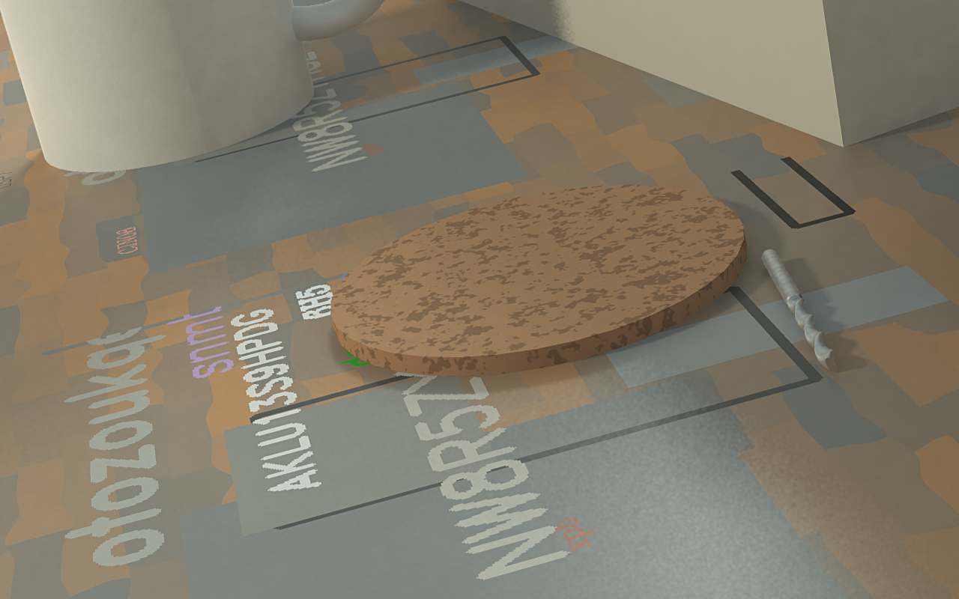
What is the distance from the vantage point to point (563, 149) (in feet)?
1.632

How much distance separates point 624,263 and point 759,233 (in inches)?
1.23

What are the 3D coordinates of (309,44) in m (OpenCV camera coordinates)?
(-0.054, -0.081, 0.646)

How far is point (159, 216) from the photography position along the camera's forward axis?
51.4cm

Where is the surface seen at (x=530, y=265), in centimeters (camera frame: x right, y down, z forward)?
(1.1, -0.7, 42.0)

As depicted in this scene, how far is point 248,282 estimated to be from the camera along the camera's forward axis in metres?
0.456

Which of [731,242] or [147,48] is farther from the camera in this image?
[147,48]

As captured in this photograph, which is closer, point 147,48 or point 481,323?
point 481,323

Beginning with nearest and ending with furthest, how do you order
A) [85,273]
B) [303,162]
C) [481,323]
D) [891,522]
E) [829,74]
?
[891,522], [481,323], [829,74], [85,273], [303,162]

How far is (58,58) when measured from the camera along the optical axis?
55.1cm

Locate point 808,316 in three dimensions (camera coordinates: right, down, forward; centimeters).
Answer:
(6.0, 0.3, 37.2)

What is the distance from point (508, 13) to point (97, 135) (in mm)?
138

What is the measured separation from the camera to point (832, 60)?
0.451 m

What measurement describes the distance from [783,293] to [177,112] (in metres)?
0.223

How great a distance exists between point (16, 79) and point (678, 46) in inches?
10.36

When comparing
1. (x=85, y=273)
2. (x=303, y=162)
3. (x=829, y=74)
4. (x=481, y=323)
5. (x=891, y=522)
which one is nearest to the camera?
(x=891, y=522)

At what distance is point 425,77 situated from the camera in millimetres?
583

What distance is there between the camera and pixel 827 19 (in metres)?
0.447

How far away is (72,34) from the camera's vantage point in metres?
0.545

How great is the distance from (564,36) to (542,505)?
279 millimetres

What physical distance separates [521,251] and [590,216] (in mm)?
20

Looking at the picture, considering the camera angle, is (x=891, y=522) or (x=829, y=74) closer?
(x=891, y=522)

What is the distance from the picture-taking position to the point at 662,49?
20.84 inches
